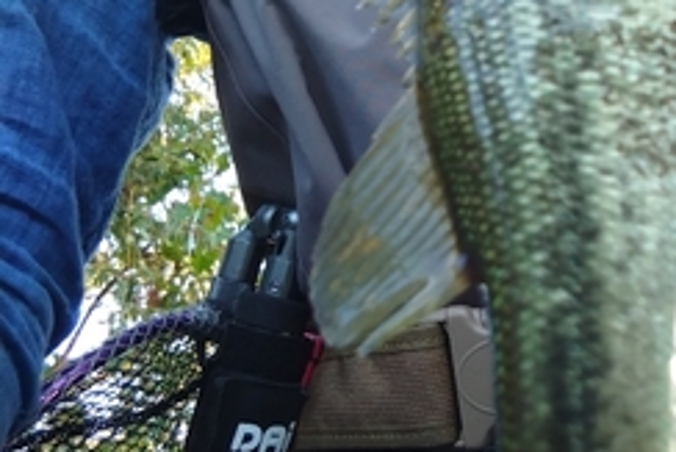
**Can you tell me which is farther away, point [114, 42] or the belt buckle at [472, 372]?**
point [114, 42]

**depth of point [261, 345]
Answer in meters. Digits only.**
0.759

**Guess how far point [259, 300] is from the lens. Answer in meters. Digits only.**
0.765

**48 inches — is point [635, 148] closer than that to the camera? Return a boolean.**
True

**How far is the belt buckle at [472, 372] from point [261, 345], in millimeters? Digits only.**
110

